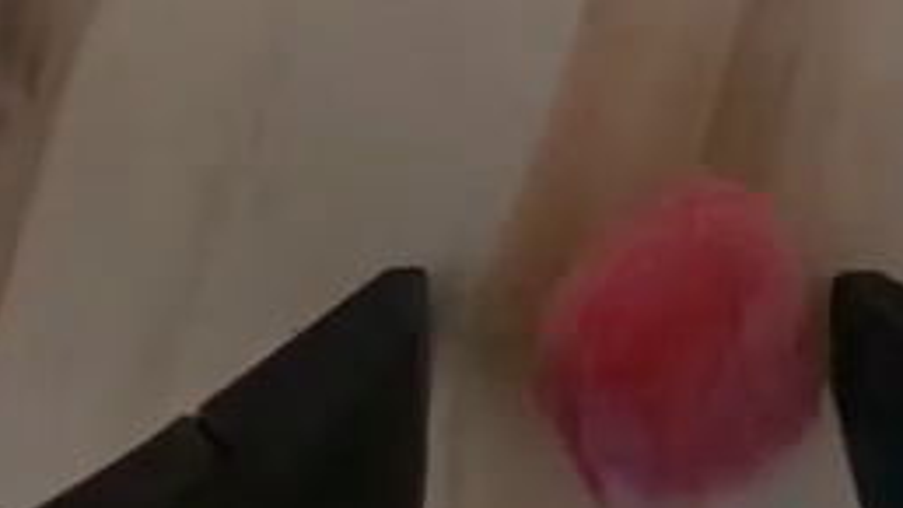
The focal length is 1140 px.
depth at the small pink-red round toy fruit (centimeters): 9.7
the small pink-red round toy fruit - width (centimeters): 2.7
